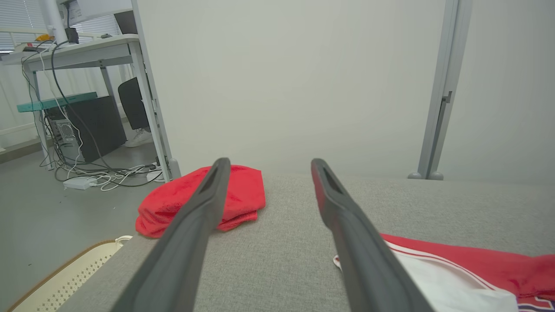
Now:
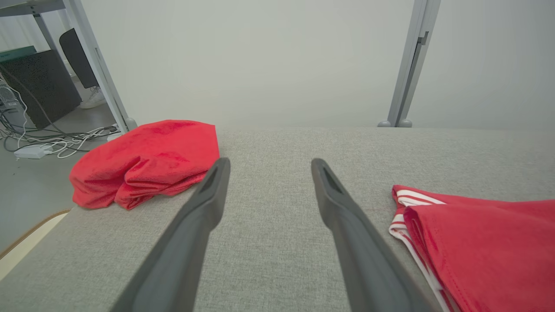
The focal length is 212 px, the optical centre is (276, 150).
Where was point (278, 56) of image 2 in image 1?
[311, 111]
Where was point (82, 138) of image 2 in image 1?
[124, 174]
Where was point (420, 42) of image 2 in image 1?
[444, 100]
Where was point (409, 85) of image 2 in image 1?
[437, 139]
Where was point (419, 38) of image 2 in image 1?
[444, 96]
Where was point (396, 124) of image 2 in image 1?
[427, 176]
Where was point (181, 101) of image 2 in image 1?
[221, 146]
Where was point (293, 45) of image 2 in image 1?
[325, 102]
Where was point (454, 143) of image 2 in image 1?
[487, 197]
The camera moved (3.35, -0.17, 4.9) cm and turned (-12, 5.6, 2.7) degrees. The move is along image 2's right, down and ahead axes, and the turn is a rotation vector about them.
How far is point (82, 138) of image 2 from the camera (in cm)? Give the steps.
Match in image 1: (124, 174)
Lens distortion: too large to triangulate
Depth ≈ 122.8 cm
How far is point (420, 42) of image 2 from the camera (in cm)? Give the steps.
Match in image 1: (444, 100)
Lens distortion: small
Corrected for the turn = (444, 100) rotated by (12, -5.6, -2.7) degrees = (420, 48)
Parallax in y = 48 − 42 = 6 px, too small to triangulate
Depth ≈ 57.2 cm
